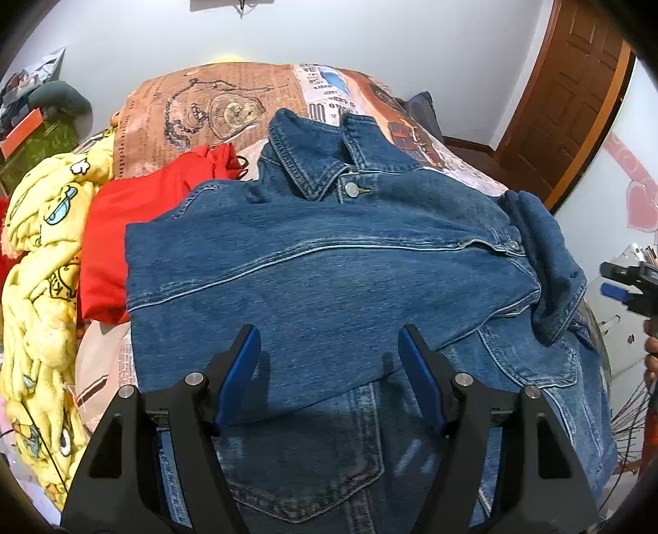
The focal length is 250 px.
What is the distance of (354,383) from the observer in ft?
0.464

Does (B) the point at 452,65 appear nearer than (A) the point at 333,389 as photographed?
No

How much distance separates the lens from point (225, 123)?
16.52 inches

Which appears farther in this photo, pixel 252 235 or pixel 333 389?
pixel 252 235

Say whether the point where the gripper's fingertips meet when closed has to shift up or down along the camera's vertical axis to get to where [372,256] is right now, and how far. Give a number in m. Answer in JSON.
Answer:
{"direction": "up", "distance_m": 0.040}

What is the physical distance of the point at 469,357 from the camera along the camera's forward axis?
15.6 centimetres

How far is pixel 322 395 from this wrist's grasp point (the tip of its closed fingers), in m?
0.044

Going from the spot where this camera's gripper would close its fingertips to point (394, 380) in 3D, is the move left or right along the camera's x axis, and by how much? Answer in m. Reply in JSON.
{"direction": "right", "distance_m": 0.041}

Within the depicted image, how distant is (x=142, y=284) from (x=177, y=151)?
318 mm

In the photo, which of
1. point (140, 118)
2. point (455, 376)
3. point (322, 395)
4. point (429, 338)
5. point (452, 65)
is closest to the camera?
point (455, 376)

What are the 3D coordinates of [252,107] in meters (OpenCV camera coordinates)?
(-0.163, -0.332, 0.444)

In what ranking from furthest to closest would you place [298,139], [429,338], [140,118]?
1. [140,118]
2. [298,139]
3. [429,338]

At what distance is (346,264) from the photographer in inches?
7.07

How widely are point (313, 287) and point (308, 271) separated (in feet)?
0.043

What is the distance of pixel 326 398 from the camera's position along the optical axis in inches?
5.35

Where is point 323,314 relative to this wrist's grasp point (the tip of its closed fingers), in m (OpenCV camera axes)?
(-0.004, -0.002, 0.030)

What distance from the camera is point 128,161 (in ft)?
1.065

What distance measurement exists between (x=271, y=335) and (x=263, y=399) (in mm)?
42

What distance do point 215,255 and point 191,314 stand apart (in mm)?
52

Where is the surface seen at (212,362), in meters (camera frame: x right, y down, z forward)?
(-0.044, 0.037, 0.082)

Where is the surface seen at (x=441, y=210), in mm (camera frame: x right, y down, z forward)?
(123, -59, 255)

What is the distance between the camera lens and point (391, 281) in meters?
0.174

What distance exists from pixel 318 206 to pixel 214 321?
5.27 inches

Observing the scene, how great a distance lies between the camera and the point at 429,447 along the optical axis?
0.109 metres

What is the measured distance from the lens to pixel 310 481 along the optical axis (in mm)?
100

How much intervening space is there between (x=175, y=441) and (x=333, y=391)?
0.353 ft

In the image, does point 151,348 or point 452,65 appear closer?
point 151,348
